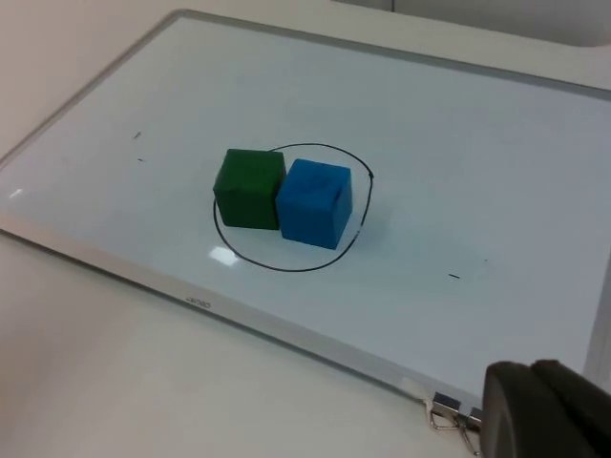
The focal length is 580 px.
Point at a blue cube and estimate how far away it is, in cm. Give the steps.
Location: (315, 195)
Endpoints: (305, 243), (323, 163)
Apparent size = √((323 - 305)² + (243 - 163)²) = 82 px
Actual size ≈ 6.9 cm
Depth = focal length · actual size / apparent size = 580 · 6.9 / 82 = 48.8 cm
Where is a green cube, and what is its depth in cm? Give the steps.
Location: (251, 176)
Endpoints: (246, 227), (252, 151)
Apparent size = √((252 - 246)² + (227 - 151)²) = 76 px
Actual size ≈ 6.6 cm
Depth = focal length · actual size / apparent size = 580 · 6.6 / 76 = 50.4 cm
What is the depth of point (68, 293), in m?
0.491
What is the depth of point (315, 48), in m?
0.693
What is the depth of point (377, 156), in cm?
56.2
